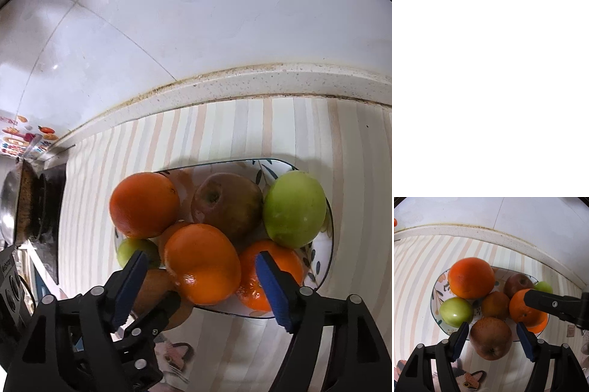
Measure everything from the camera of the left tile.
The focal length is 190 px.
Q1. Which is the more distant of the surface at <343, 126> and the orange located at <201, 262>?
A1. The surface at <343, 126>.

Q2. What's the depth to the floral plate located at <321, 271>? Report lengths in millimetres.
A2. 128 millimetres.

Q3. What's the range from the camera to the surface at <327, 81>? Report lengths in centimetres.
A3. 14.5 centimetres.

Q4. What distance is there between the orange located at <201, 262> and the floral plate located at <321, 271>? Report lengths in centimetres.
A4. 11.2 centimetres.

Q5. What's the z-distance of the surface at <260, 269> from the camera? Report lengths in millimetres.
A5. 99 millimetres.

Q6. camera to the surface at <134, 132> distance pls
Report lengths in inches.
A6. 12.8 inches.

